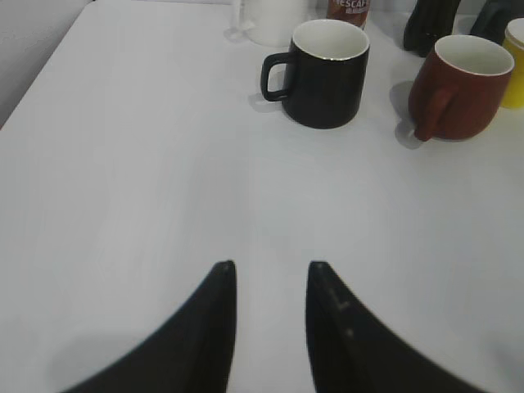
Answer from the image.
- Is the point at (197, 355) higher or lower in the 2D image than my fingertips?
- Lower
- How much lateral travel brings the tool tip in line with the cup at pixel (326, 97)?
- 0.061 m right
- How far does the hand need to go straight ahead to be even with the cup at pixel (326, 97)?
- About 0.313 m
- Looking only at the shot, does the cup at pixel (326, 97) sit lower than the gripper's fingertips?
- No
